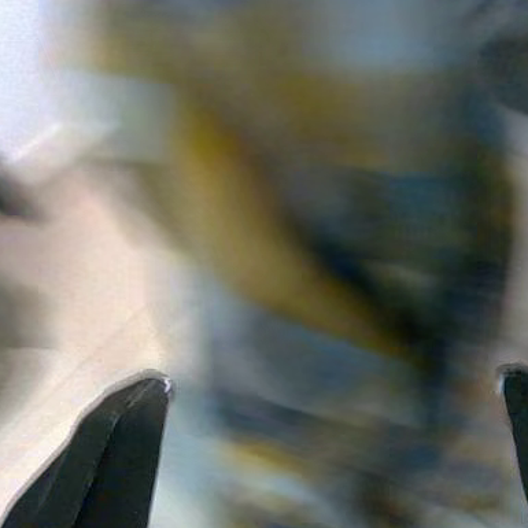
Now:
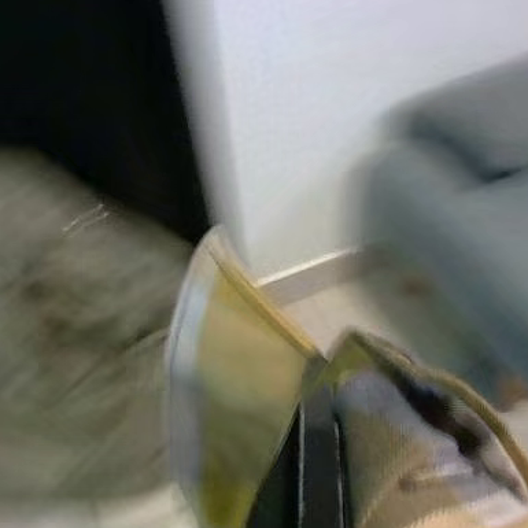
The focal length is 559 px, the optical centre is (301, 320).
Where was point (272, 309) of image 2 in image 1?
moved
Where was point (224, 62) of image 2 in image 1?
out of view
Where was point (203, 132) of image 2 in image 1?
out of view
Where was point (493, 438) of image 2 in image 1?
on the gripper
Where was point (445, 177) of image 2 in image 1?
out of view
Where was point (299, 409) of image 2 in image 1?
on the gripper
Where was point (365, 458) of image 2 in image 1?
on the gripper
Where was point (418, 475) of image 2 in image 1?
moved
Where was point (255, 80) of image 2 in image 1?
out of view
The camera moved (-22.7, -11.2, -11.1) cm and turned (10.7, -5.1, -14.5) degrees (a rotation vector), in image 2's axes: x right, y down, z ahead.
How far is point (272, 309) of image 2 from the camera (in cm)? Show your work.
Match in image 1: it moved, so can't triangulate
Depth by eye ≈ 14.9 cm
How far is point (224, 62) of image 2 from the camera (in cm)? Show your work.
Match in image 1: out of view, so can't triangulate
Depth by eye ≈ 83.2 cm
